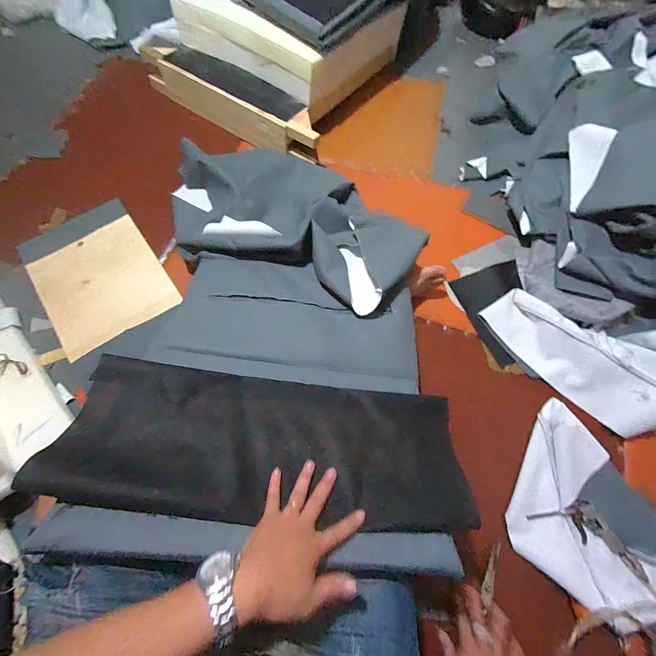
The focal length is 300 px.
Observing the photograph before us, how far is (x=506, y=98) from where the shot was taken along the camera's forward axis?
958 millimetres

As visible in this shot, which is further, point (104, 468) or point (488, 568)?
point (488, 568)

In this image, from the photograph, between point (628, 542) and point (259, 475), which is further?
point (628, 542)

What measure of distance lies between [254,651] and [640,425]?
846 millimetres

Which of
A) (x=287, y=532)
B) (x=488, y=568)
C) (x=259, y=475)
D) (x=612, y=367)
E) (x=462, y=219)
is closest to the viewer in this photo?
(x=287, y=532)

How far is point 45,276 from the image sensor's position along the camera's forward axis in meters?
0.786

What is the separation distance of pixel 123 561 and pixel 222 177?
0.856 meters

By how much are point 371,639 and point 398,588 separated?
66 mm

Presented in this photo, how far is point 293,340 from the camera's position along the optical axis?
2.233 ft

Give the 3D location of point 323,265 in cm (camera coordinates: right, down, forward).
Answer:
(-1.2, -14.9, 71.3)

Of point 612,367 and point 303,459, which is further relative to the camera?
point 612,367

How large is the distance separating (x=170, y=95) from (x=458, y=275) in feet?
3.852

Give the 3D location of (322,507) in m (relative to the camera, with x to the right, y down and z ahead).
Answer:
(-0.008, 0.251, 0.416)

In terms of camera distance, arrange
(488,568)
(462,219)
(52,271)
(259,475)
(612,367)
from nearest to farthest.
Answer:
(259,475)
(488,568)
(612,367)
(52,271)
(462,219)

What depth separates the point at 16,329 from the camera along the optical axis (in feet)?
2.497

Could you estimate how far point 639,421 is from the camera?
2.141ft

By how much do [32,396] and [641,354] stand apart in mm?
1376

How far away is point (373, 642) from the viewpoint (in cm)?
38.1

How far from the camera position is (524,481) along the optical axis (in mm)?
642

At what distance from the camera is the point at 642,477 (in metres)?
0.648

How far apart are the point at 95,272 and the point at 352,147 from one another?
0.884 meters

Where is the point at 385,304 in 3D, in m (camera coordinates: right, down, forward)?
(0.132, -0.054, 0.681)

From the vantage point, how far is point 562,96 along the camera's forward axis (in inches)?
33.20
